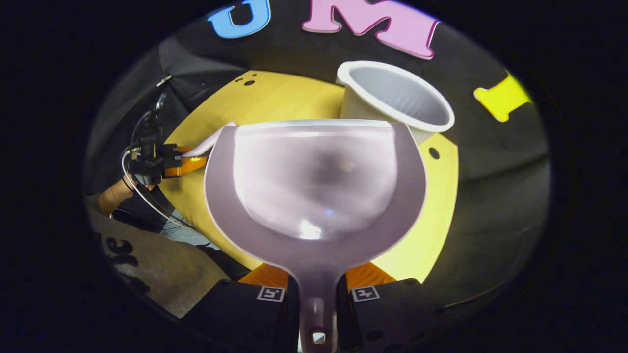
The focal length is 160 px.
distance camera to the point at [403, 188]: 12.8 cm
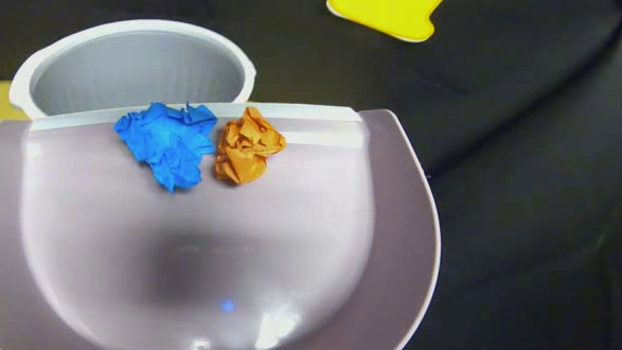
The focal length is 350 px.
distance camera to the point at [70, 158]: 12.9 cm
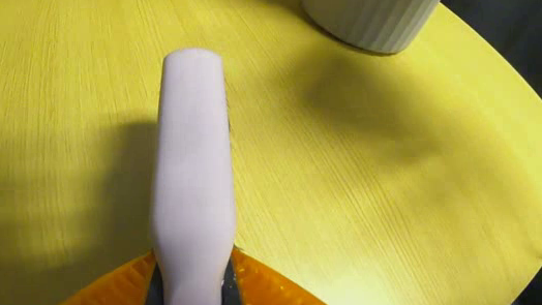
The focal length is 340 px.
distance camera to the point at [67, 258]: 16.6 cm
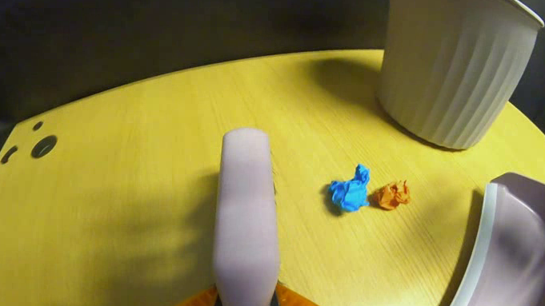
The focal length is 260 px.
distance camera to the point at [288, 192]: 24.5 cm
